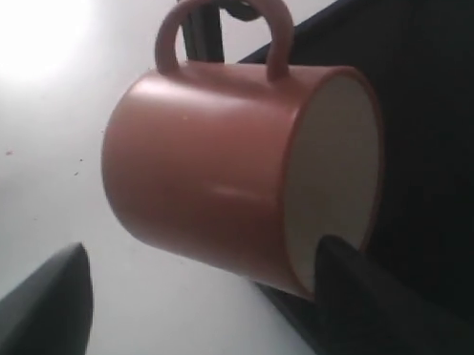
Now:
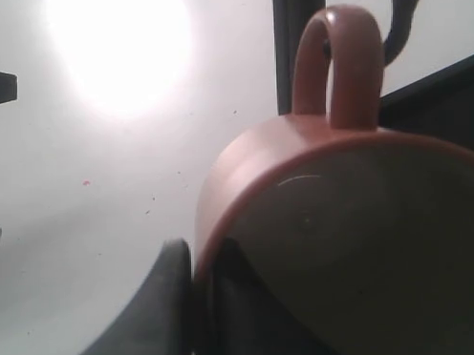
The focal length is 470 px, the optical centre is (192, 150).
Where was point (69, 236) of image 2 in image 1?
out of view
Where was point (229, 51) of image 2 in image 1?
[135, 8]
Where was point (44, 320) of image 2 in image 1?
out of view
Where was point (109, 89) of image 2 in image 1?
[17, 56]
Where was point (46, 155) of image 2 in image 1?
out of view
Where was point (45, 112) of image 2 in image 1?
out of view
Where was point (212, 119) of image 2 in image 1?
[127, 77]
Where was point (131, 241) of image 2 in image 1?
[64, 202]
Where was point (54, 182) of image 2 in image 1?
out of view
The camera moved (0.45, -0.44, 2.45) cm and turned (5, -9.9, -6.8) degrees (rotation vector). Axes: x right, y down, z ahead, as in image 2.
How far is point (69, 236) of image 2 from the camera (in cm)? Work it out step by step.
Same point in image 1: out of view, so can't triangulate
Depth by eye ≈ 41.2 cm
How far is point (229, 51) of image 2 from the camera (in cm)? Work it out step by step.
Same point in image 1: (135, 8)
Lens distortion: small
With the camera's turn undone = (135, 8) rotated by (-5, 9.9, 6.8) degrees = (231, 51)
Shift in x = 231 − 229 = 2 px, too small to triangulate
Depth by eye ≈ 58.5 cm
